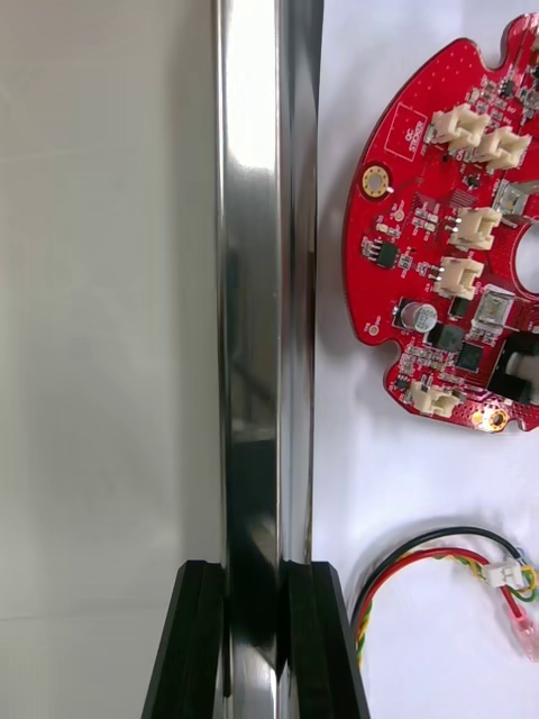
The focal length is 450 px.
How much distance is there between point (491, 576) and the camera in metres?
0.141

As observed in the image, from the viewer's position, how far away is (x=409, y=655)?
0.149 meters

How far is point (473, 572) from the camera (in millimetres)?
145

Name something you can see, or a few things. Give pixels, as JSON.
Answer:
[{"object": "circuit board", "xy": [450, 226]}]
